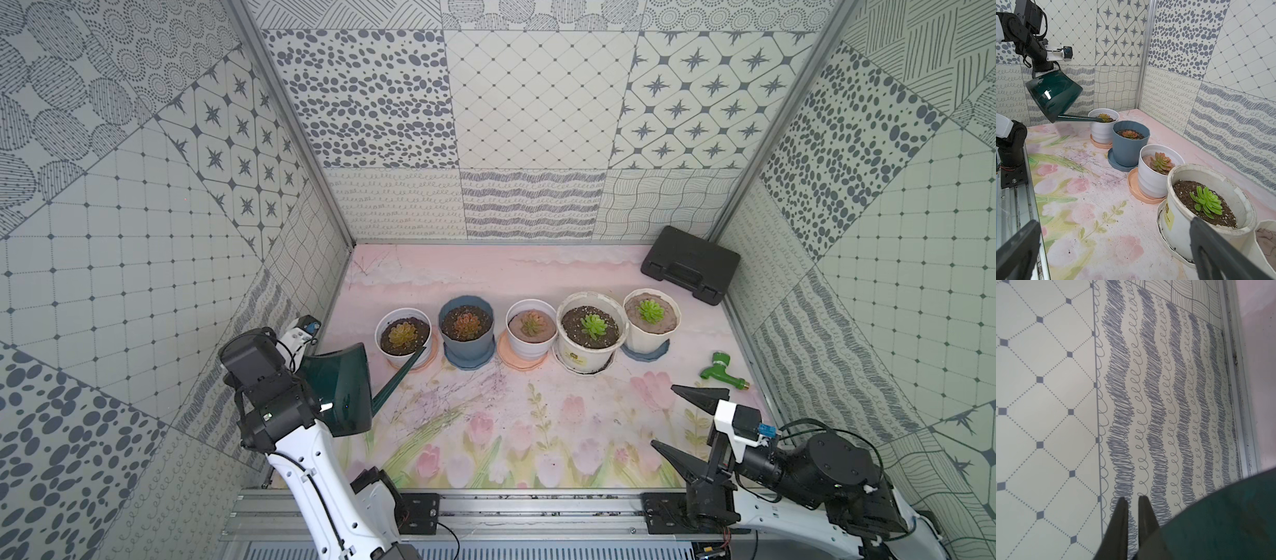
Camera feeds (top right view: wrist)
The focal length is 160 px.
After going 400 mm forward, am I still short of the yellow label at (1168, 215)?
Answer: No.
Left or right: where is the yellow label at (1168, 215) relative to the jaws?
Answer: Right for the yellow label at (1168, 215).
